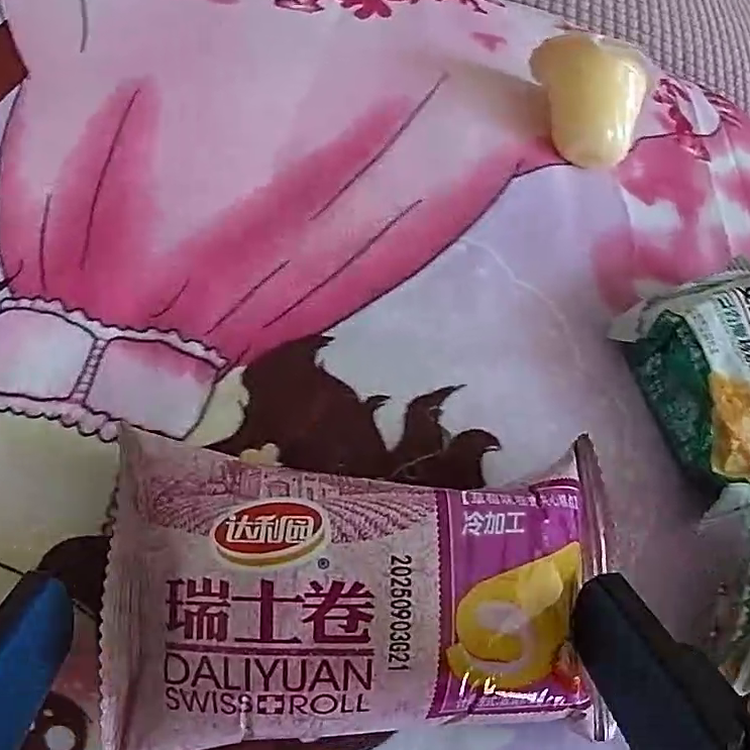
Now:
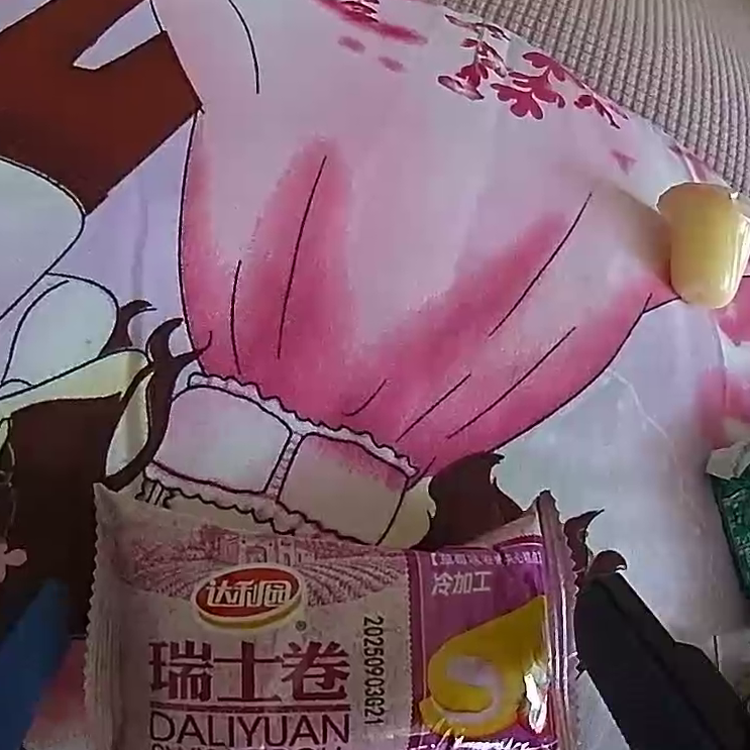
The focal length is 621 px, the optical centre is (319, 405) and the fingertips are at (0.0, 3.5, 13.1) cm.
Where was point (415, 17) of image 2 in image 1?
out of view
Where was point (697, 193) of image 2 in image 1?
[559, 47]
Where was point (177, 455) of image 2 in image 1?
out of view
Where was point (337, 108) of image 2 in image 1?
[159, 47]
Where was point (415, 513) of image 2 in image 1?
[226, 403]
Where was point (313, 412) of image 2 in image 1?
[118, 317]
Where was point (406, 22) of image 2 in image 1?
out of view
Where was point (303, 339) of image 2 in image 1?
[106, 253]
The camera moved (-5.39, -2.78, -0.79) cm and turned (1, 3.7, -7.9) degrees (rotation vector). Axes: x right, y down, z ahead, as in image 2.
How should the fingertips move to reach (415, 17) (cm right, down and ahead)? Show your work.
Same point in image 1: out of view, so can't triangulate
Estimated depth ≈ 22.8 cm
Right of the camera ≈ 4.1 cm
Down from the camera ≈ -16.7 cm
From the fingertips = (right, down, depth) - fingertips = (4.1, -16.7, 22.8) - (0.0, 3.5, 13.1) = (4.1, -20.2, 9.7) cm
Would the fingertips close on that exact spot? no
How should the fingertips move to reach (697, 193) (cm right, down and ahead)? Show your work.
Same point in image 1: (559, 47)
Lens distortion: too large to triangulate
Estimated depth ≈ 18.7 cm
Right of the camera ≈ 13.8 cm
Down from the camera ≈ -7.8 cm
From the fingertips = (right, down, depth) - fingertips = (13.8, -7.8, 18.7) - (0.0, 3.5, 13.1) = (13.8, -11.3, 5.6) cm
Would the fingertips close on that exact spot? no
